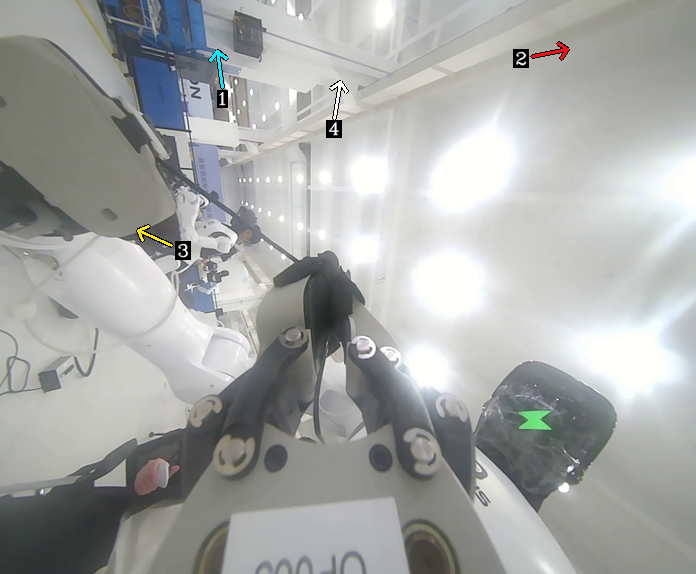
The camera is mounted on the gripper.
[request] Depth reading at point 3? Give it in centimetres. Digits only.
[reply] 11
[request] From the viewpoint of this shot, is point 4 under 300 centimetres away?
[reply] no
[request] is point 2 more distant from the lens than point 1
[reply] no
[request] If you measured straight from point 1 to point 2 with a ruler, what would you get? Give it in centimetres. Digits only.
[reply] 566
